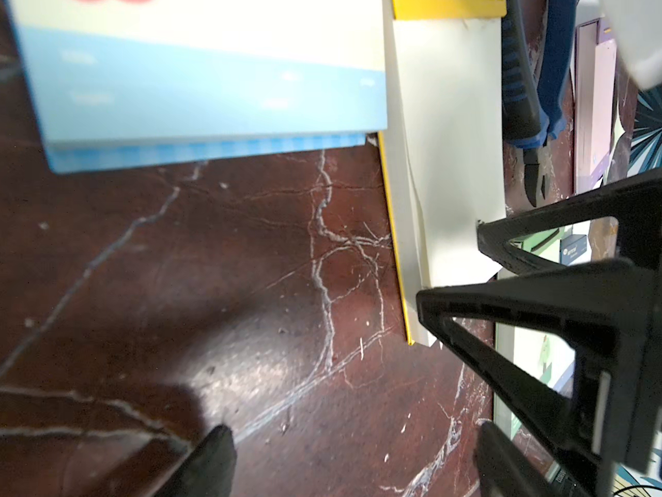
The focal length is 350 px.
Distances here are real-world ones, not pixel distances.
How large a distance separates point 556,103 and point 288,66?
21.4cm

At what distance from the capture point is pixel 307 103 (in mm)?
95

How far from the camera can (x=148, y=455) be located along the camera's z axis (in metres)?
0.094

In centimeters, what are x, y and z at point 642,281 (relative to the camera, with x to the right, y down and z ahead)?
(8.0, 0.8, 8.4)

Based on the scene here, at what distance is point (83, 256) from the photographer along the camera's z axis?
80 mm

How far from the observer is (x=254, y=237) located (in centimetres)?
10.7

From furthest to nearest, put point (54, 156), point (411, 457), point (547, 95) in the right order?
point (547, 95)
point (411, 457)
point (54, 156)

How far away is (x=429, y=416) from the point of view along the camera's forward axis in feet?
0.628

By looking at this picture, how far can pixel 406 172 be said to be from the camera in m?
0.137

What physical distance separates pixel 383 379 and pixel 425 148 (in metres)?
0.098

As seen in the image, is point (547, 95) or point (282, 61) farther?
point (547, 95)

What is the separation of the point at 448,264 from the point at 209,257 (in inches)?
4.46

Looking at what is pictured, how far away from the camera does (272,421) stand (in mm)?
120

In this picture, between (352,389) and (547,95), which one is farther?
(547,95)

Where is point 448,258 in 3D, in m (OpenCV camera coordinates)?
(0.057, 0.005, 0.165)

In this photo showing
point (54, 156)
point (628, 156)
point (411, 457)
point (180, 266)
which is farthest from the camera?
point (628, 156)

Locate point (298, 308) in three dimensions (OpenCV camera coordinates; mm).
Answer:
(-11, 19, 121)

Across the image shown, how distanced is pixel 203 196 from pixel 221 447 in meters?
0.060

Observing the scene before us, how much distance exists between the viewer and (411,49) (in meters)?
0.122

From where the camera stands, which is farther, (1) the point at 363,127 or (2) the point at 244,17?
(1) the point at 363,127

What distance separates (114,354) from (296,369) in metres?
0.057

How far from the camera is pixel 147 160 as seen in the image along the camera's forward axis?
84 mm

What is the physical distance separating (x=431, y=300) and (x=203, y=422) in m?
0.090
